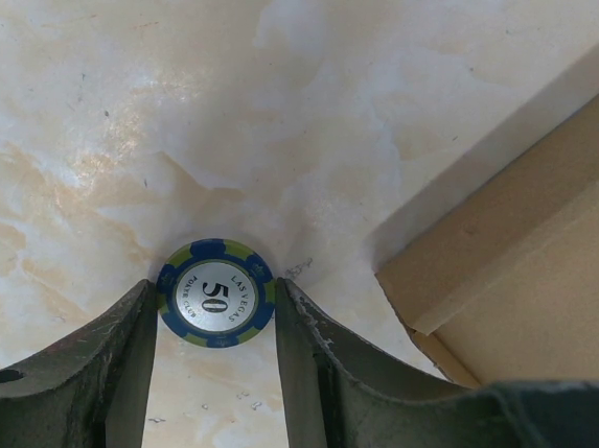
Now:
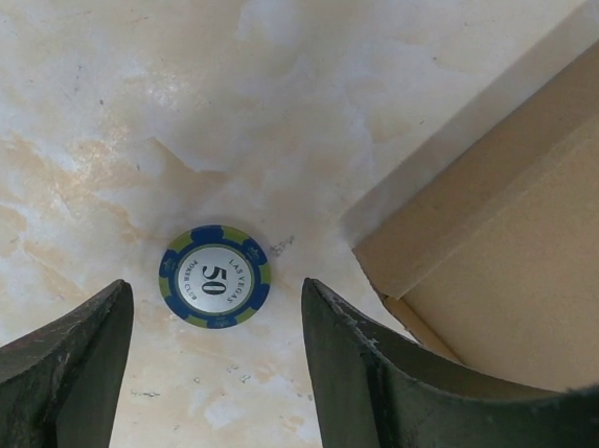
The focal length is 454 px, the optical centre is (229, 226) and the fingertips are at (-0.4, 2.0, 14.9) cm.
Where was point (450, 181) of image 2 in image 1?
[484, 203]
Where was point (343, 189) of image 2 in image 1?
[366, 209]
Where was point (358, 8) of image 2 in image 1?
[388, 14]
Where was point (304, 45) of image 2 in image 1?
[328, 54]
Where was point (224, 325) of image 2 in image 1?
[225, 344]
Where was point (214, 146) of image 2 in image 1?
[228, 162]
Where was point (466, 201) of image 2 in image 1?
[506, 228]
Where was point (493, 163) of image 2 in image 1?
[536, 186]
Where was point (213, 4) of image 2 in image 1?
[230, 8]
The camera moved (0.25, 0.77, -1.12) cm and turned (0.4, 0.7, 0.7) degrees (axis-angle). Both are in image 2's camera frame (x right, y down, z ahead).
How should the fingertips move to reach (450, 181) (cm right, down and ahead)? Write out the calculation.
In image 1: (484, 203)
Lens distortion: small
With the camera's turn undone = (484, 203) rotated by (-0.4, -0.7, -0.7) degrees = (476, 203)
Disparity in x = 476 - 450 = 26 px
Pixels from centre = 476 - 229 = 247 px
Depth = (focal length * move right - pixels from centre * move ahead) / disparity = (454 * 0.25 - 247 * (-1.12)) / 26 = (113.5 - (-276.64)) / 26 = 390.14 / 26 = 15.0 cm
Right of the camera = (x - centre x) * depth / focal length = (450 - 229) * 15.0 / 454 = 7.3 cm
Down from the camera = (y - centre y) * depth / focal length = (181 - 226) * 15.0 / 454 = -1.5 cm
Offset = (right, down, depth) - fingertips = (7.3, -1.5, 15.0) - (-0.4, 2.0, 14.9) = (7.7, -3.5, 0.1) cm
Would closing now pinch that exact spot? no
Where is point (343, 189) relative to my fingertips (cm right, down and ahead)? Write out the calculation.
In image 1: (366, 209)
Lens distortion: small
With the camera's turn undone = (366, 209) rotated by (-0.4, -0.7, -0.7) degrees = (360, 211)
Disparity in y = 211 - 189 = 22 px
Pixels from centre = 211 - 226 = -15 px
Depth = (focal length * move down - pixels from centre * move ahead) / disparity = (454 * 0.77 - (-15) * (-1.12)) / 22 = (349.58 - 16.8) / 22 = 332.78 / 22 = 15.1 cm
Right of the camera = (x - centre x) * depth / focal length = (343 - 229) * 15.1 / 454 = 3.8 cm
Down from the camera = (y - centre y) * depth / focal length = (189 - 226) * 15.1 / 454 = -1.2 cm
Offset = (right, down, depth) - fingertips = (3.8, -1.2, 15.1) - (-0.4, 2.0, 14.9) = (4.2, -3.2, 0.2) cm
Would closing now pinch that exact spot? no
